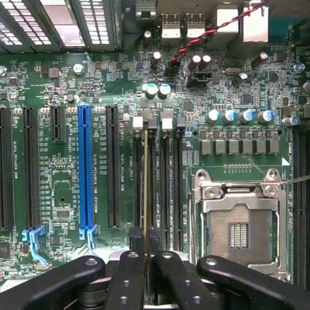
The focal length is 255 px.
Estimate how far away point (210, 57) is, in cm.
19.6
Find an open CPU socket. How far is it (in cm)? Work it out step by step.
Pixel: (237, 226)
Opposite edges: (194, 224), (286, 224)
Span in pixels = 286 - 194 = 92 px
Physical span ≈ 7.3 cm
Depth = focal length · physical span / span in pixels = 255 · 7.3 / 92 = 20.2 cm
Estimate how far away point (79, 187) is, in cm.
19.5
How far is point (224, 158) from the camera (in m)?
0.197
